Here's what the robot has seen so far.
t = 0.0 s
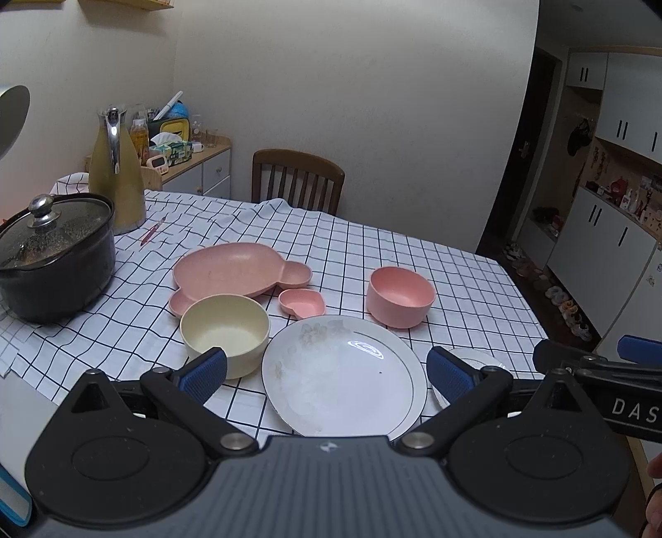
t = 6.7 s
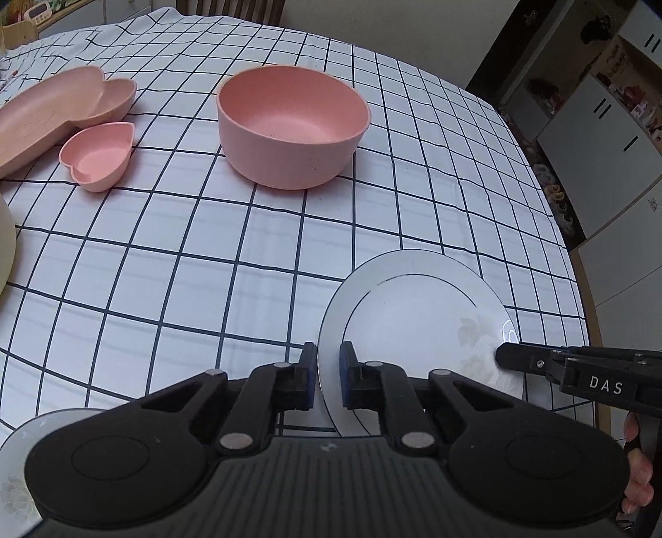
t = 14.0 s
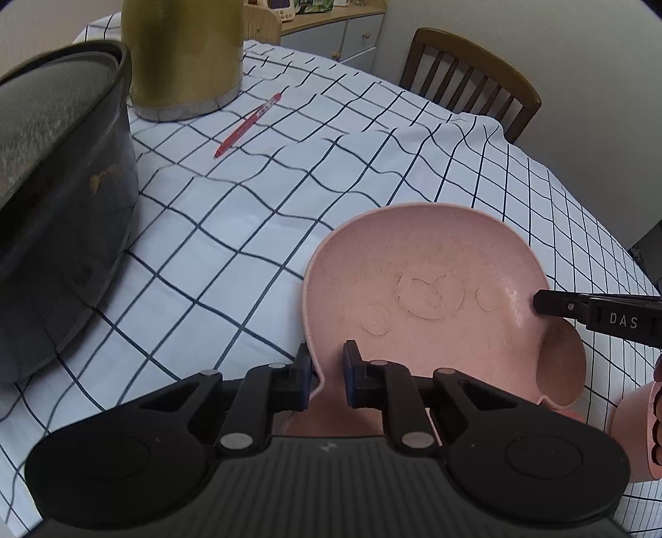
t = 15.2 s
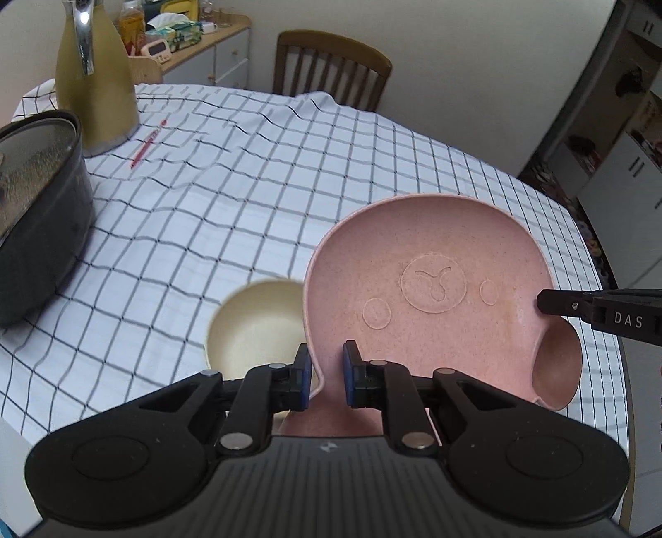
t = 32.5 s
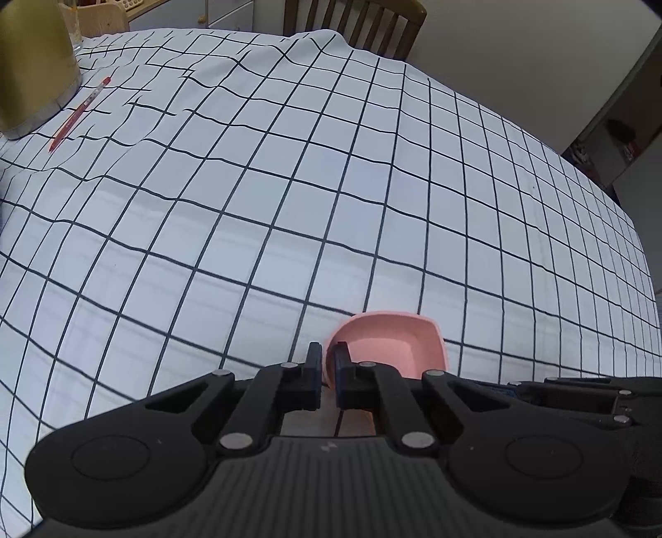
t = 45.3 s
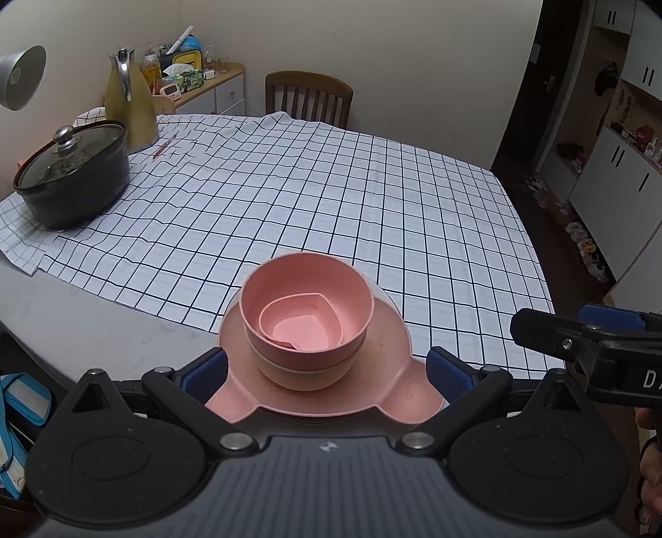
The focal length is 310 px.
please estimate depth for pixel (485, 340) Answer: Around 38 cm.
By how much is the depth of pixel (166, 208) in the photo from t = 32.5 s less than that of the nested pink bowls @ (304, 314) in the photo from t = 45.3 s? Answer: 9 cm.
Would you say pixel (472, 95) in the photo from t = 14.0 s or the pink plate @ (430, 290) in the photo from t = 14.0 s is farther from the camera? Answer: Pixel (472, 95) in the photo from t = 14.0 s.
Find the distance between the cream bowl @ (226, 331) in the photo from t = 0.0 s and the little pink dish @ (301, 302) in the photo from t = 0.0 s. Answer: Around 14 cm.
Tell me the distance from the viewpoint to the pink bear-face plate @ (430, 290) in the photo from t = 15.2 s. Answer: Around 19 cm.
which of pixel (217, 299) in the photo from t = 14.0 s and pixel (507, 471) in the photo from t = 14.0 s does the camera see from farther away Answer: Pixel (217, 299) in the photo from t = 14.0 s.
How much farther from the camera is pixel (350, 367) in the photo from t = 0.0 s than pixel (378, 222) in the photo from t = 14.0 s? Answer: 21 cm.
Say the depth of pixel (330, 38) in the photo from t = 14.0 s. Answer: Around 57 cm.
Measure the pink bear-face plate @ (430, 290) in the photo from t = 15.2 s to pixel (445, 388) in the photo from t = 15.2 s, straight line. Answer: Around 12 cm.
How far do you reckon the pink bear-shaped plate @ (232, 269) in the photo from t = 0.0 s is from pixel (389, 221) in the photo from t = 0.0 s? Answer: Around 107 cm.
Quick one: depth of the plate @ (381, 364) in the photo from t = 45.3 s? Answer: Around 31 cm.
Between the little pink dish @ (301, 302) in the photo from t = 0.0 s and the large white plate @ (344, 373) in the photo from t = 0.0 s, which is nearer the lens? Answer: The large white plate.
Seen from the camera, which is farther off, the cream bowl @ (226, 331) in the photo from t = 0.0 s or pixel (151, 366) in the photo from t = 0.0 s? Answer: The cream bowl @ (226, 331) in the photo from t = 0.0 s.
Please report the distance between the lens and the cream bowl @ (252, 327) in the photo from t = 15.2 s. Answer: Around 28 cm.
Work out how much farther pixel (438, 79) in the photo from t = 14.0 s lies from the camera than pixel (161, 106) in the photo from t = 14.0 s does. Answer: Around 58 cm.
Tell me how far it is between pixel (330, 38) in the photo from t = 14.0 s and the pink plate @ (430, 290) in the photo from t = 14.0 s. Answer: Around 68 cm.
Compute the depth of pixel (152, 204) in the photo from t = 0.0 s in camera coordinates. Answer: Around 73 cm.
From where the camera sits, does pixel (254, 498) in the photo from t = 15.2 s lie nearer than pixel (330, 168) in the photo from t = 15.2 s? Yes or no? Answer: Yes.
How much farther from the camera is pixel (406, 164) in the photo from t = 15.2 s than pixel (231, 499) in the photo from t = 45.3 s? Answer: 45 cm.
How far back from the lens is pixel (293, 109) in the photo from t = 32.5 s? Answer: Around 28 cm.
